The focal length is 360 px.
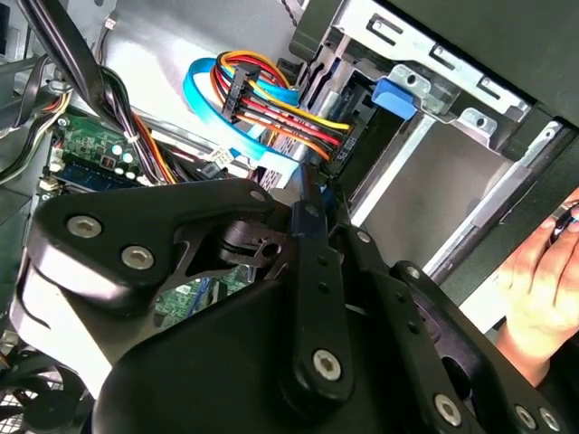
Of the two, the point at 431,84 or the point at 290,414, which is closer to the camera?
the point at 290,414

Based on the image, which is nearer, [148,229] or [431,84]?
[148,229]

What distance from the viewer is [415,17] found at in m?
0.111

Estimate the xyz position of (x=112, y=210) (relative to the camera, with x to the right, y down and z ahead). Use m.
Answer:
(-0.038, -0.001, 0.078)

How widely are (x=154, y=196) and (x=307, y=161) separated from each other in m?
0.087

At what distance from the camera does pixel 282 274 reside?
0.094m

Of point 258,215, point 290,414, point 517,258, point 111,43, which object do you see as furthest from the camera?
point 517,258

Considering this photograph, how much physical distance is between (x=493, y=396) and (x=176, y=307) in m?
0.346

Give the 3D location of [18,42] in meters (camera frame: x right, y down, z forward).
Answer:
(-0.189, -0.120, 0.248)

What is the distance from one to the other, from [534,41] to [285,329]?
123 millimetres

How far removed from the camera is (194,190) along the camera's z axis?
0.097 meters

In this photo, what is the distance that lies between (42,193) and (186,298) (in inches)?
6.51

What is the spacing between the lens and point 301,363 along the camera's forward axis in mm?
62

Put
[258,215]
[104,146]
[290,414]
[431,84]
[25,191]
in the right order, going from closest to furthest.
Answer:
[290,414]
[258,215]
[431,84]
[104,146]
[25,191]

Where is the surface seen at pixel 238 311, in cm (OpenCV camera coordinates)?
(-1.1, 2.1, 7.6)

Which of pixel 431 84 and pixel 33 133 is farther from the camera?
pixel 33 133

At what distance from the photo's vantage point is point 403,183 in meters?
0.260

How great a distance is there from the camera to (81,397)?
0.314m

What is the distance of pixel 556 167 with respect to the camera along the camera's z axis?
14.1 cm

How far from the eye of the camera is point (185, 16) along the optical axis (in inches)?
10.16

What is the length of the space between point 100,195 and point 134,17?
0.235 meters

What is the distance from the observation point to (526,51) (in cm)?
11.9

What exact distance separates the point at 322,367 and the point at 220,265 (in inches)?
2.19
